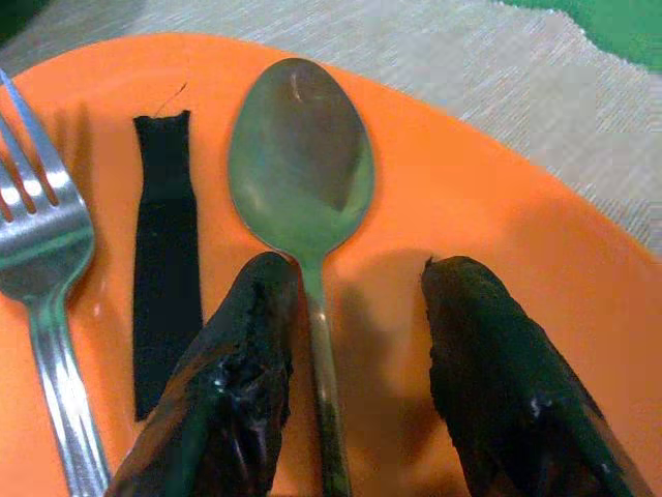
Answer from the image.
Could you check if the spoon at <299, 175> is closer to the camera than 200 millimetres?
yes
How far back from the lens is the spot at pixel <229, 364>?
around 62 millimetres
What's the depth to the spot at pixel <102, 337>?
around 97 millimetres
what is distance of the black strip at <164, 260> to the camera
around 106 millimetres
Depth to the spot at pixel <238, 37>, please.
around 150 millimetres
